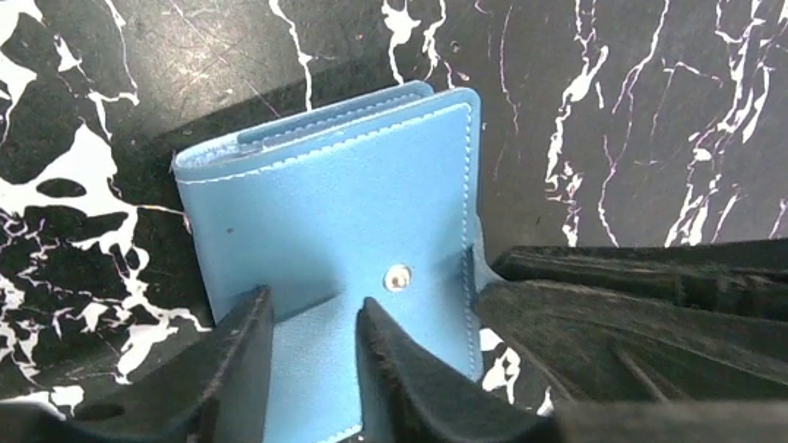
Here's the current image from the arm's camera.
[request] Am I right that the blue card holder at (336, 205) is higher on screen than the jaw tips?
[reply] yes
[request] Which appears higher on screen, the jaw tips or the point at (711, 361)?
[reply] the jaw tips
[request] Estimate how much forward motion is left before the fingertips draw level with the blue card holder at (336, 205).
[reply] 1.5 cm
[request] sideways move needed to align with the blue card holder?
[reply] 0.6 cm to the right
